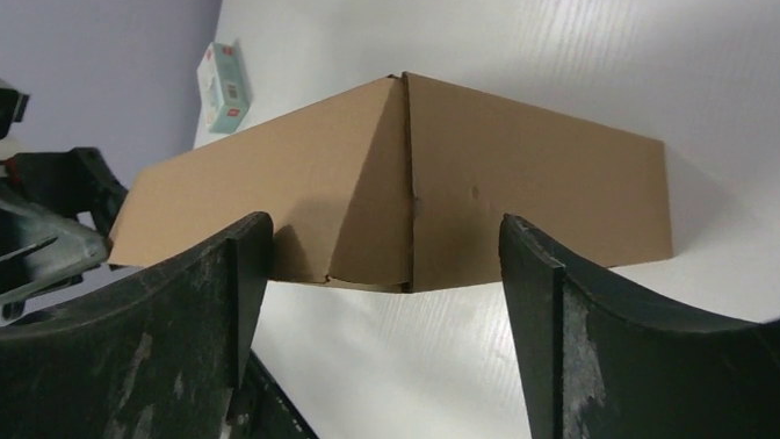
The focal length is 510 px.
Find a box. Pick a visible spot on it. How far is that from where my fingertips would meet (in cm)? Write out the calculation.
Where the fingertips would meet: pixel (386, 223), depth ≈ 14.9 cm
Box: pixel (388, 173), depth ≈ 13.9 cm
Ahead = object depth − fingertip depth = 13.9 − 14.9 = -1.0 cm
Right of the fingertips ≈ 0.1 cm
Down from the fingertips ≈ -1.5 cm
Straight-line distance = √(ahead² + right² + down²) = √((-1.0)² + 0.1² + (-1.5)²) = 1.8 cm
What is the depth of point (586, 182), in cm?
20.4
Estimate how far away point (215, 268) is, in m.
0.102
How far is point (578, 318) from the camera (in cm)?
7.9
